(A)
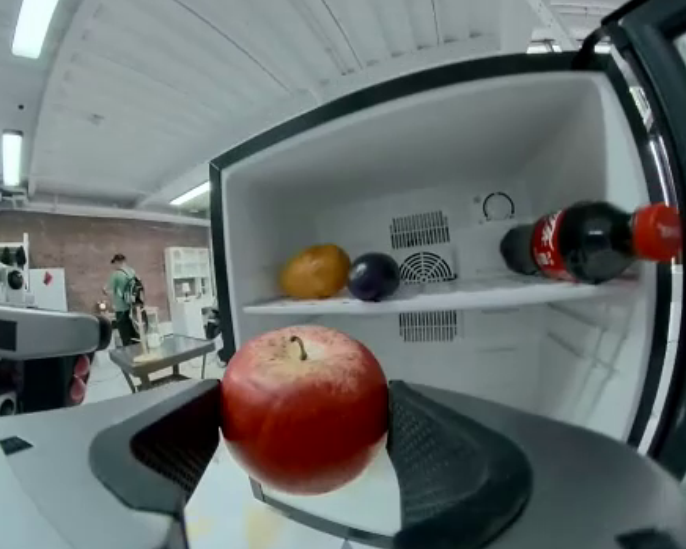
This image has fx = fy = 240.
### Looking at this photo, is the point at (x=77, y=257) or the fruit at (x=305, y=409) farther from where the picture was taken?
The point at (x=77, y=257) lies farther out.

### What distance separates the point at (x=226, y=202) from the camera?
Roughly 23.2cm.

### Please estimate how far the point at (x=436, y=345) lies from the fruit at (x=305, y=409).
34.1cm

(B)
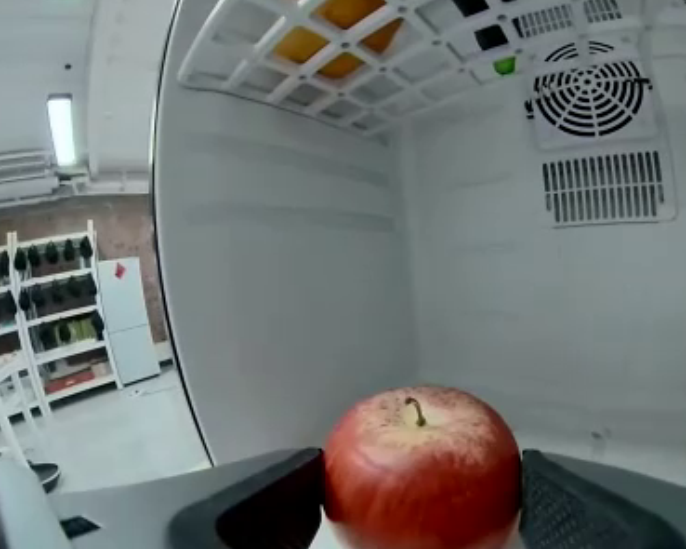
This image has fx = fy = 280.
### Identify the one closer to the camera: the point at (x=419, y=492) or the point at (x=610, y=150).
That's the point at (x=419, y=492).

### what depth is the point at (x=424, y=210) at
25.8cm or so.

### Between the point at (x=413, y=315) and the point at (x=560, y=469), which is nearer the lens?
The nearer one is the point at (x=560, y=469).

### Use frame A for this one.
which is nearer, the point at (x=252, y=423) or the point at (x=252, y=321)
That would be the point at (x=252, y=423).

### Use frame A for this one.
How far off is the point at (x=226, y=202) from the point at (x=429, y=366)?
roughly 37.6cm

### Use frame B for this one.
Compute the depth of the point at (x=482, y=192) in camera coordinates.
About 21.4cm.

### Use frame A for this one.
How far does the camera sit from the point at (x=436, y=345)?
The point at (x=436, y=345) sits about 36.6cm away.

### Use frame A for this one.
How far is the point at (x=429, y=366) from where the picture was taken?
I'd estimate 37.0cm.

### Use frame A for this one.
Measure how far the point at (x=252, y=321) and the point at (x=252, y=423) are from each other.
approx 19.6cm

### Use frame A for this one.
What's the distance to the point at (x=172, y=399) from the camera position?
I'd estimate 6.0cm.

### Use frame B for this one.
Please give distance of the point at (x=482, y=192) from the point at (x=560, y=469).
Estimated: 21.4cm.

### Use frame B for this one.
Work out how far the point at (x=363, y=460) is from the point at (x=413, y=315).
approx 21.0cm

